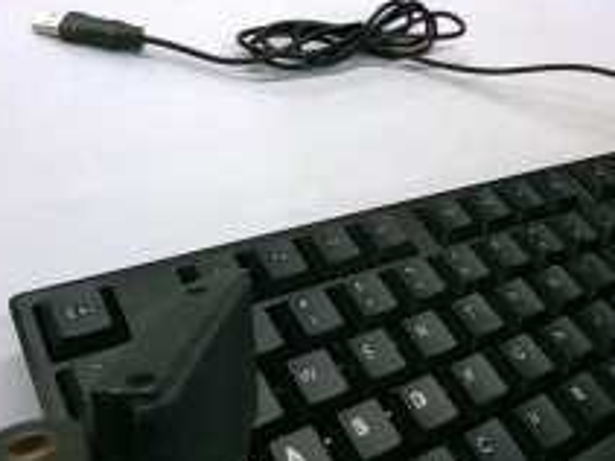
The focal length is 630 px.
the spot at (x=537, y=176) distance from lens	256 mm.
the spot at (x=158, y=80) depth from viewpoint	296 mm.
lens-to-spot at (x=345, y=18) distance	377 mm.
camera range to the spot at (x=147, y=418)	69 mm.
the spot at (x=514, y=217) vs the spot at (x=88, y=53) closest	The spot at (x=514, y=217).
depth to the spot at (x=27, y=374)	179 mm.
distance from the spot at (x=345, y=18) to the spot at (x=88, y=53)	148 mm.
